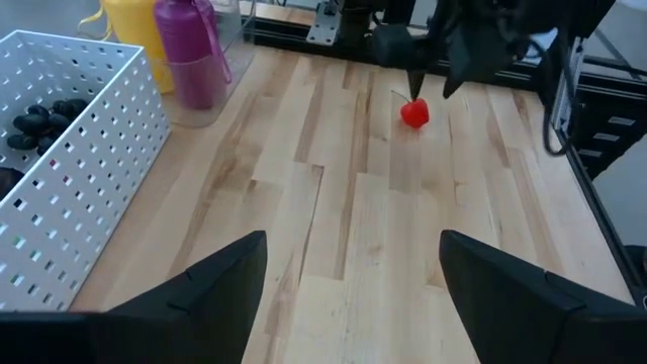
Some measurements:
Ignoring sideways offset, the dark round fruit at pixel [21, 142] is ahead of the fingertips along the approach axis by twenty-five centimetres.
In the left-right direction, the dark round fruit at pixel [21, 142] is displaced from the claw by thirty-four centimetres to the left.
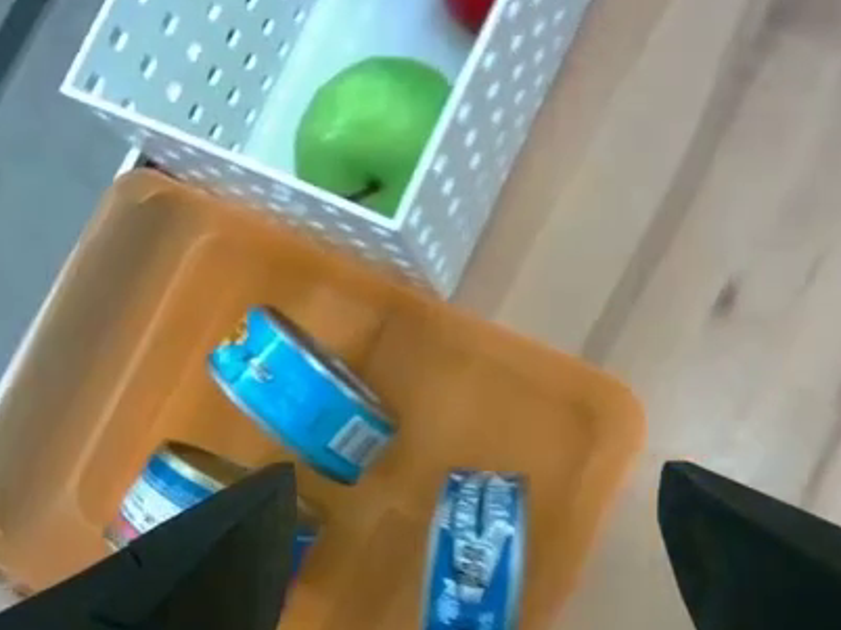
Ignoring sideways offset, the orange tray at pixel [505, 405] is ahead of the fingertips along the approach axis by twenty-one centimetres.
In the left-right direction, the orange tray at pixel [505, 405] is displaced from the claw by three centimetres to the right.
